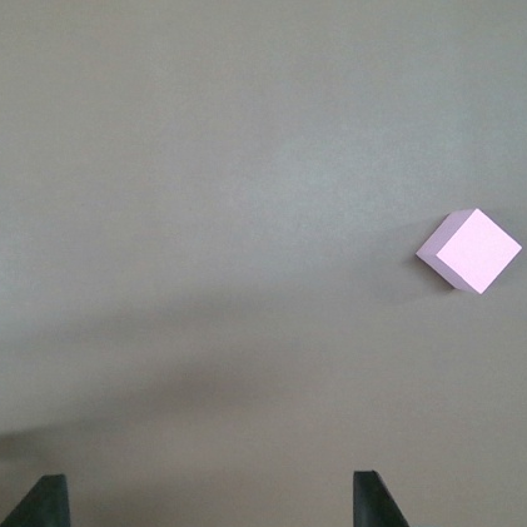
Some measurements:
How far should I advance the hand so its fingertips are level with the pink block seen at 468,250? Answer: Roughly 31.1 centimeters.
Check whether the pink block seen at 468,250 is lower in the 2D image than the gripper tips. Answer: No.
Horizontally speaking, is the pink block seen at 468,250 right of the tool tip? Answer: Yes.
